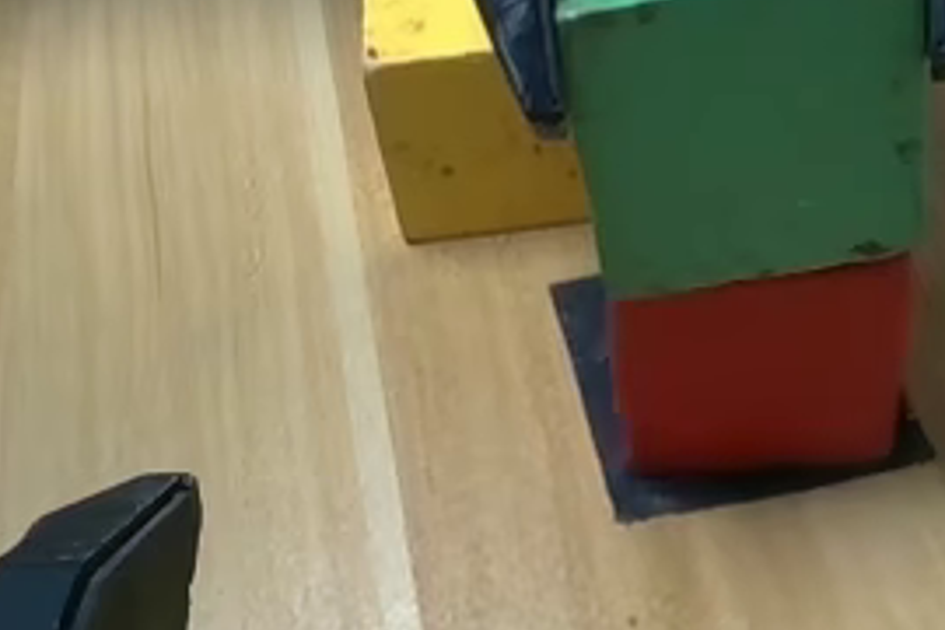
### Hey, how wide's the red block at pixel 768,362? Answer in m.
0.041 m

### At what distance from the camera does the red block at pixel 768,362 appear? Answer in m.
0.193 m

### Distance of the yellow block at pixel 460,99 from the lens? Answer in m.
0.232 m

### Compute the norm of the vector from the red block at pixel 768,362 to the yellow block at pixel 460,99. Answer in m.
0.074 m

